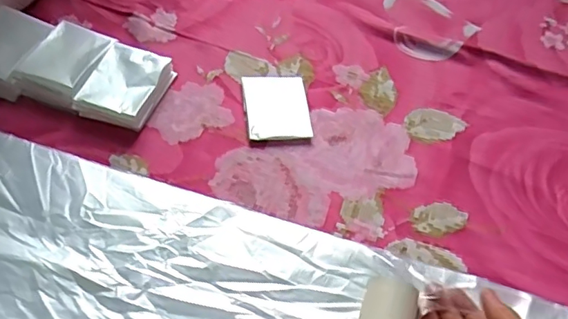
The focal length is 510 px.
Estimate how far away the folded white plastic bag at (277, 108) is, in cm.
52.3
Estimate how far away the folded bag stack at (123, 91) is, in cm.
51.9
